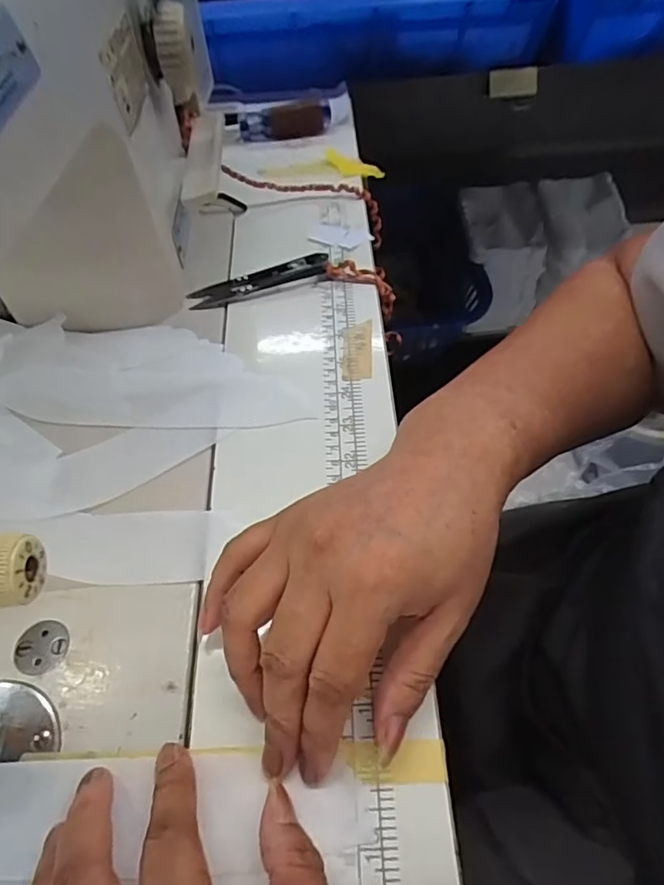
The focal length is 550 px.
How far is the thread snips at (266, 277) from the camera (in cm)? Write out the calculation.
Opposite edges: (194, 304), (328, 262)
Real size ~ 10.1 cm
Size in the image = sqrt((328 - 194)**2 + (304 - 262)**2) = 140 px
Depth = focal length * real size / size in the image = 550 * 10.1 / 140 = 39.7 cm
